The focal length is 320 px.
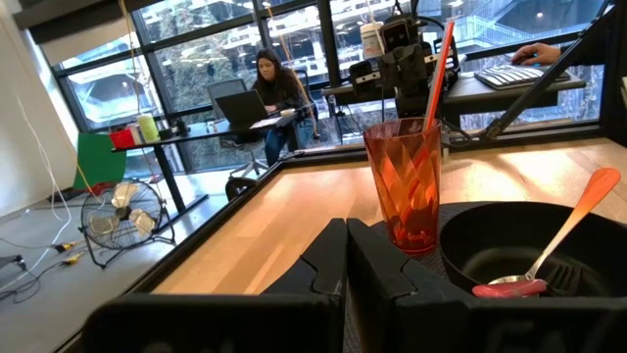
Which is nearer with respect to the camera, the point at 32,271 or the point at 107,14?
the point at 32,271

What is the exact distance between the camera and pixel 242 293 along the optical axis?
38.4cm

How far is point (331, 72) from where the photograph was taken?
1206 millimetres

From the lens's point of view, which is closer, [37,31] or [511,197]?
[511,197]

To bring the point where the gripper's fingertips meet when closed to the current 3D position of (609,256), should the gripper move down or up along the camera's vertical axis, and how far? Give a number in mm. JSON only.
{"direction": "down", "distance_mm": 52}

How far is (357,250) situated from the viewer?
0.084 m

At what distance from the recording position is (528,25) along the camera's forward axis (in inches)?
109.49

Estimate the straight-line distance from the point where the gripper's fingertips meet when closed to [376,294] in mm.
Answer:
42

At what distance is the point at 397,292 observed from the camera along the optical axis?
59mm

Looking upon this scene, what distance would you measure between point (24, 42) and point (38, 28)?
0.741ft

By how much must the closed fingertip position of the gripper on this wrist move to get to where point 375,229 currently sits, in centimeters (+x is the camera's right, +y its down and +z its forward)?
(7.5, 5.3, 34.6)

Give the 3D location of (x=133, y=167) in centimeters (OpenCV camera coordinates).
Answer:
(-216.7, -14.7, 373.8)

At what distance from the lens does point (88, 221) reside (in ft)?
7.930

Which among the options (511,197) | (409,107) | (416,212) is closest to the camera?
(416,212)

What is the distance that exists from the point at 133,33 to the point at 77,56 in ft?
2.718

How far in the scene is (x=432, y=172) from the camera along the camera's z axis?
1.175 ft

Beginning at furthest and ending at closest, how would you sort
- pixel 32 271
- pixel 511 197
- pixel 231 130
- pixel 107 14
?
pixel 107 14, pixel 32 271, pixel 231 130, pixel 511 197

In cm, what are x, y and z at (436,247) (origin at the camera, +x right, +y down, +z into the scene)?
(14.9, 8.4, 39.2)

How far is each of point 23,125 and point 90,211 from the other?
2305mm

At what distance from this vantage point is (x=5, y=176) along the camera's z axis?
353.6 centimetres

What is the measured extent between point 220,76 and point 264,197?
3.230 m

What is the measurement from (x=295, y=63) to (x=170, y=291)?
126.07 inches

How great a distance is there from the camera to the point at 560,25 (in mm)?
2726

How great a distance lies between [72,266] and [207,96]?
2.105 m

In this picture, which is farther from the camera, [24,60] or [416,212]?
[24,60]

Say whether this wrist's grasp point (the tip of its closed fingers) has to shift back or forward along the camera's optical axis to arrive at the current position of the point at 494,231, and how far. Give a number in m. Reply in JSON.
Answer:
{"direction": "forward", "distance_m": 0.235}

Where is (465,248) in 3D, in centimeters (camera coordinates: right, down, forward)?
(15.9, 7.3, 33.5)
